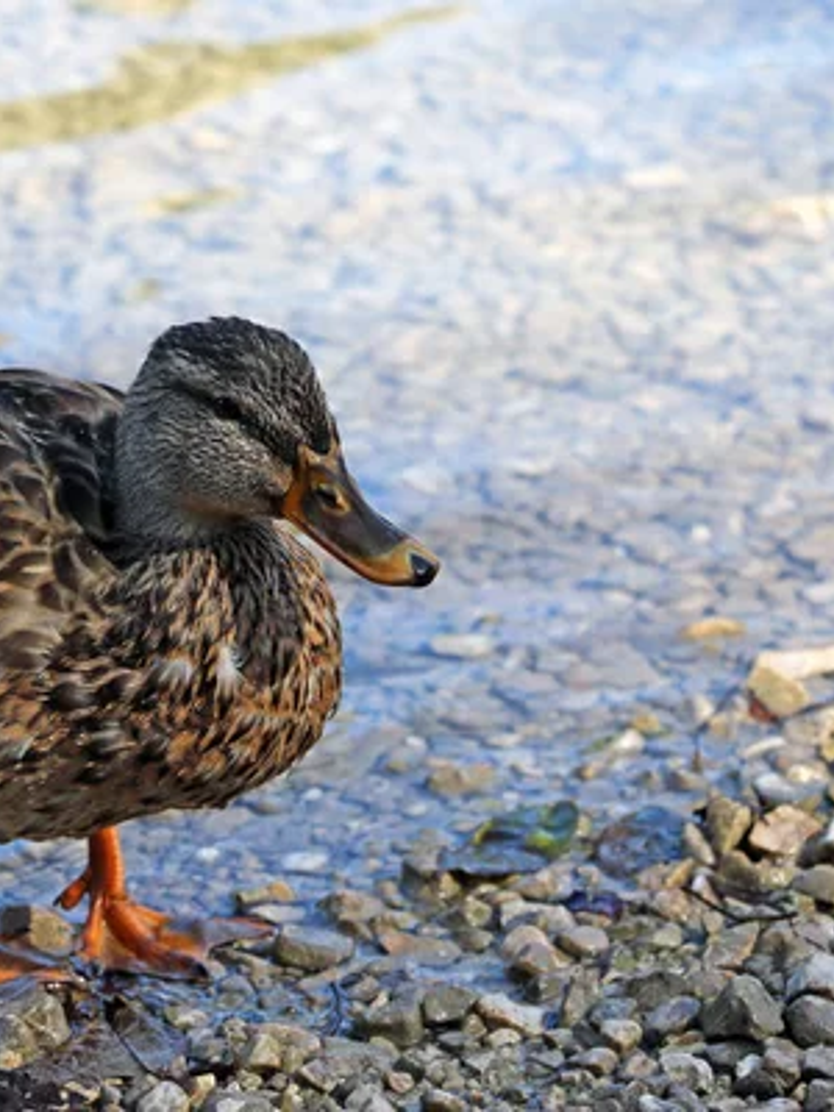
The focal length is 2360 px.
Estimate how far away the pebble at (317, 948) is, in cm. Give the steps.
Edge pixels: (271, 942), (353, 956)
Real size: about 15.9 cm
Size in the image = sqrt((353 - 271)^2 + (956 - 942)^2) = 83 px
Depth = focal length * real size / size in the image = 2360 * 15.9 / 83 = 452.1 cm
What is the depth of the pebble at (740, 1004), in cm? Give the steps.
Edge pixels: (701, 1009), (782, 1009)
Real size: about 14.1 cm
Size in the image = 782 - 701 = 81 px
Depth = focal length * real size / size in the image = 2360 * 14.1 / 81 = 410.8 cm
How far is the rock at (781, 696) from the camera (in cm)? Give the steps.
Edge pixels: (745, 692), (808, 692)
Real size: about 14.4 cm
Size in the image = 808 - 745 = 63 px
Depth = focal length * real size / size in the image = 2360 * 14.4 / 63 = 539.4 cm
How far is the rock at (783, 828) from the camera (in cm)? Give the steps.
Edge pixels: (800, 809), (761, 854)
Real size: about 12.2 cm
Size in the image = sqrt((800 - 761)^2 + (854 - 809)^2) = 60 px
Depth = focal length * real size / size in the image = 2360 * 12.2 / 60 = 479.9 cm
